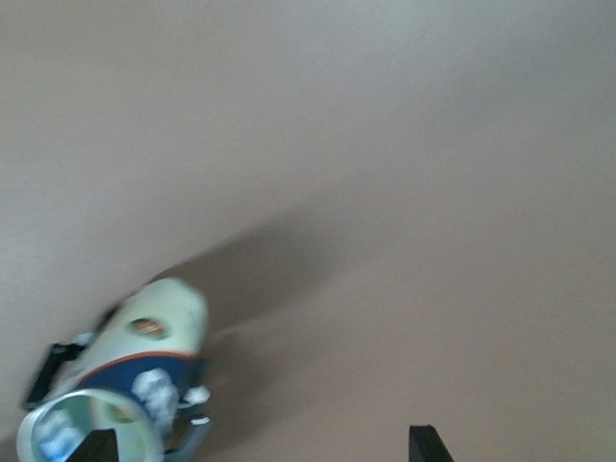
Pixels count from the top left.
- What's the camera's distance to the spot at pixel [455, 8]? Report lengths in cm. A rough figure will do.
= 42
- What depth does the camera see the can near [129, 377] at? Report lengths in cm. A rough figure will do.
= 30
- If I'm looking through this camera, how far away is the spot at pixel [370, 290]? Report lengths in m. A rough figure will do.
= 0.48
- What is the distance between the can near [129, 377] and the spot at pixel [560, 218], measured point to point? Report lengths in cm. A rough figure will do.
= 40
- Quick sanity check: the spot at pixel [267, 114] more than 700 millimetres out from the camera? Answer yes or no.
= No
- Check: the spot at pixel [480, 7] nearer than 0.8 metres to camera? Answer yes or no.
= Yes
